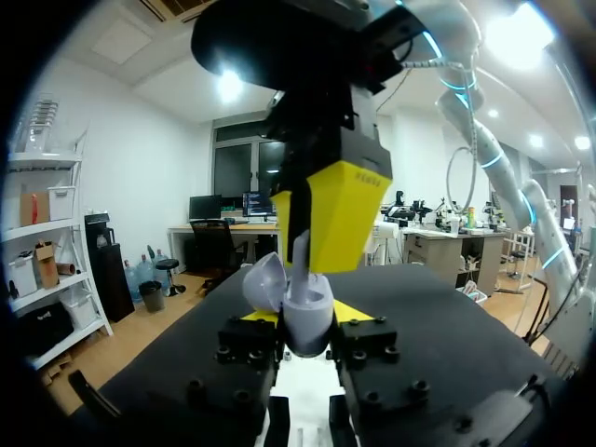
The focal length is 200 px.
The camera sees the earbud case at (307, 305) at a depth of 0.084 m.
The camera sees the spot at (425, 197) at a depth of 2.427 m.
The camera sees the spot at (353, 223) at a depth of 0.065 m.
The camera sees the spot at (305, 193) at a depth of 0.089 m.
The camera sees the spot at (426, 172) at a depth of 2.378 m.
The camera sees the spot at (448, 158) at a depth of 2.352 m.
